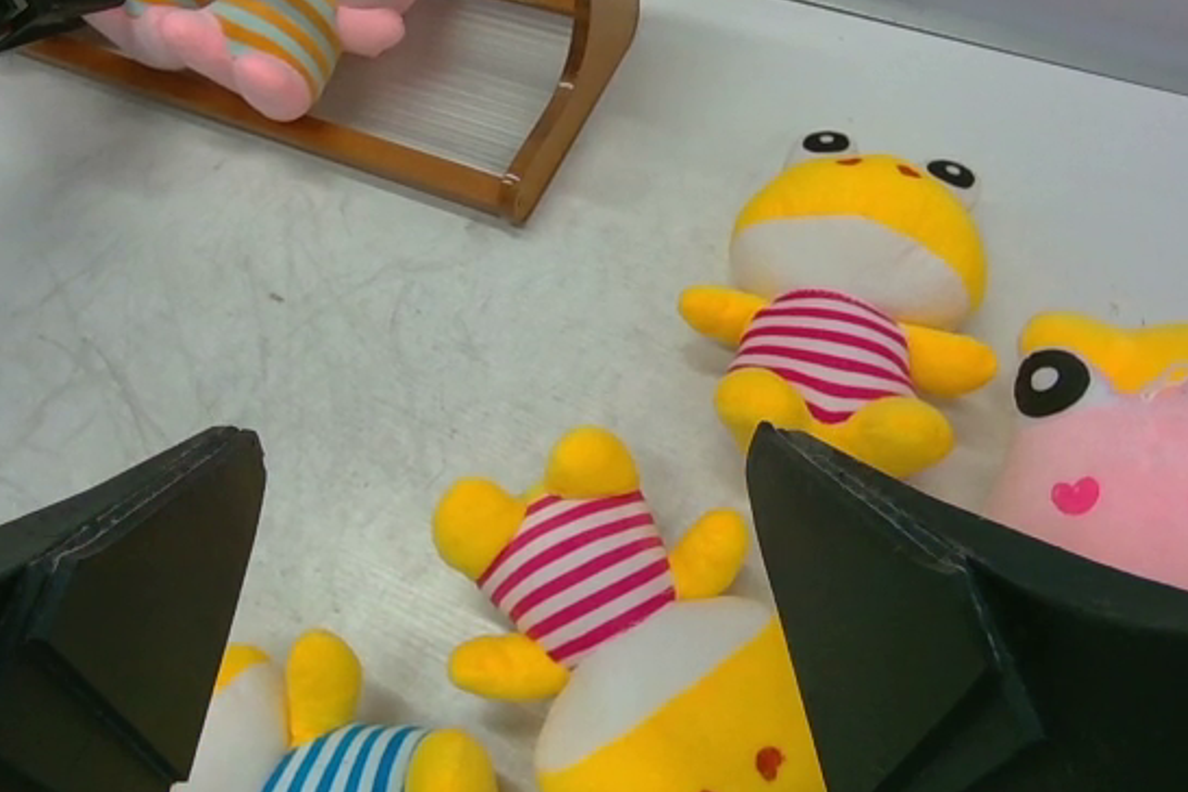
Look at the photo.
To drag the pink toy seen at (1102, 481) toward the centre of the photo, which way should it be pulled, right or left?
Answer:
left
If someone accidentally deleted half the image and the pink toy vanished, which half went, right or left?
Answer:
right
